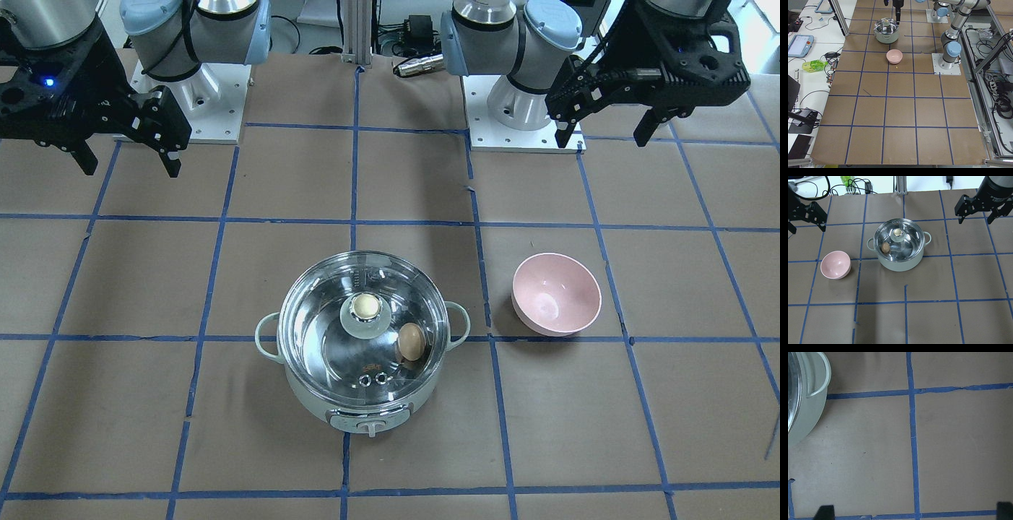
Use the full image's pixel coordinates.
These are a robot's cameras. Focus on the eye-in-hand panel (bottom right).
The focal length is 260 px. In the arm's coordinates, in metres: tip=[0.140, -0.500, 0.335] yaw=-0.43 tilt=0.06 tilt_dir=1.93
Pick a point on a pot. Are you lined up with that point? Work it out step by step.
Pot: pixel (808, 419)
Spot straight below the gripper: (909, 436)
Offset right in the picture ≈ -0.155 m
Offset up in the picture ≈ 0.039 m
Picture right, in the arm's axes = (cos(yaw), sin(yaw)) = (cos(-0.43), sin(-0.43)) = (0.909, -0.417)
Picture up, in the arm's axes = (-sin(yaw), cos(yaw)) = (0.417, 0.909)
Move = offset right × picture right + offset up × picture up = -0.155 × (0.909, -0.417) + 0.039 × (0.417, 0.909) = (-0.125, 0.100) m
Goal = tip + move = (0.140, -0.500) + (-0.125, 0.100) = (0.015, -0.400) m
Length of the move = √((-0.125)² + 0.100²) = 0.160 m
Lined up (within 0.02 m)? 0.160 ≥ 0.02, so no
